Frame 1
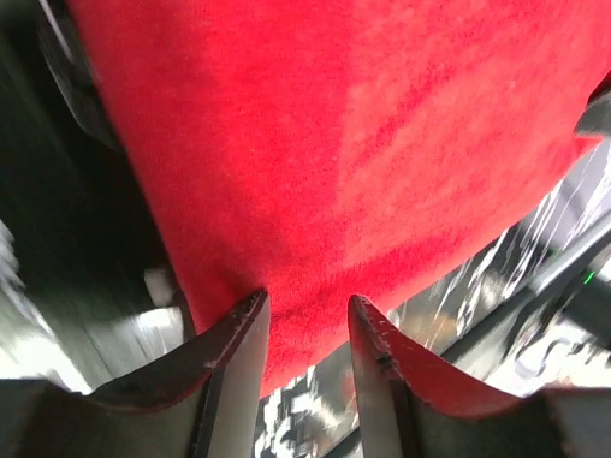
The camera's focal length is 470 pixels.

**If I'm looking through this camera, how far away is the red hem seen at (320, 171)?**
Around 5.5 inches.

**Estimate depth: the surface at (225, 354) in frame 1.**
That's 3.8 inches.

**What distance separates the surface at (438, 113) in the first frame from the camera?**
6.4 inches.

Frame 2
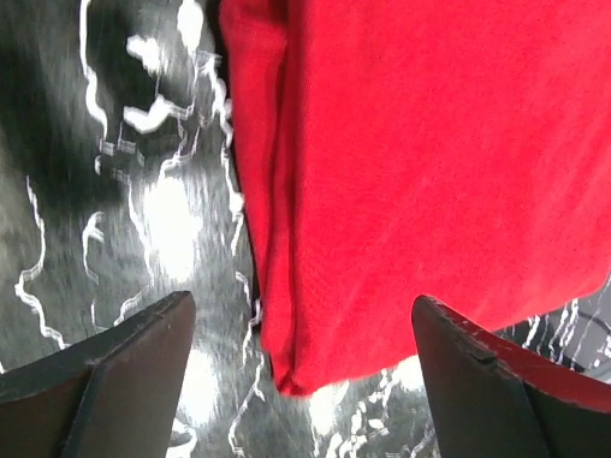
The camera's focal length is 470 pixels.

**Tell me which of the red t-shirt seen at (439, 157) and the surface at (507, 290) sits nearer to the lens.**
Going with the red t-shirt seen at (439, 157).

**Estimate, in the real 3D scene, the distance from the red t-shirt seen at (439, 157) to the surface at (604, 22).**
Roughly 3.9 inches.

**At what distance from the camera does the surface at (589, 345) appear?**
About 17.7 inches from the camera.

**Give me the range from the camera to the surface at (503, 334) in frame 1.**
Depth: 16.5 inches.

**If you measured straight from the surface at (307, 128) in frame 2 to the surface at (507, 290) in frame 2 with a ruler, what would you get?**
6.6 inches

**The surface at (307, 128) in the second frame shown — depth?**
The depth is 6.9 inches.

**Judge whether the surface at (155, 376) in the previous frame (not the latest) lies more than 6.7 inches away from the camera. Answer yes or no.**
no

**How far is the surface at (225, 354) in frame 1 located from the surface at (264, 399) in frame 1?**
About 4.4 inches apart.

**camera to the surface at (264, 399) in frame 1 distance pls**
Its depth is about 7.8 inches.

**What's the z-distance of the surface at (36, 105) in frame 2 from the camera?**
Depth: 5.9 inches.

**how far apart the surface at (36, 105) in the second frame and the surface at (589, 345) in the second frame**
Close to 19.5 inches.

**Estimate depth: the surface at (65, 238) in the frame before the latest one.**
The camera is 4.0 inches from the surface at (65, 238) in the frame before the latest one.

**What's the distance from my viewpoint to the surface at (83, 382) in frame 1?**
It's roughly 4.9 inches from the lens.

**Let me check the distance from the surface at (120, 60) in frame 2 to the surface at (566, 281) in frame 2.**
It comes to 11.1 inches.

